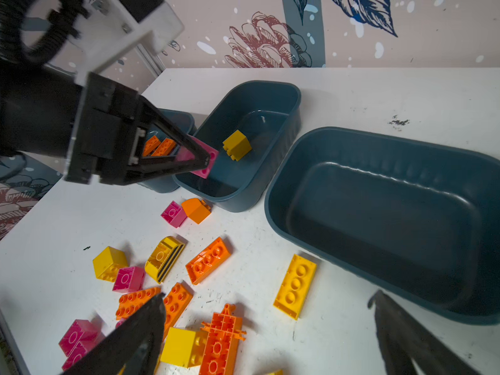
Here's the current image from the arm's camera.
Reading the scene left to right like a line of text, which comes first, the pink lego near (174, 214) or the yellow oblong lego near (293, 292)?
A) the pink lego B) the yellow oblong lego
A

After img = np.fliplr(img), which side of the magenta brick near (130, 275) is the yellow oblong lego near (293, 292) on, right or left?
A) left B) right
A

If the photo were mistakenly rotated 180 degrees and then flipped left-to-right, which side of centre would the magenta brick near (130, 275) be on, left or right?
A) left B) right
A

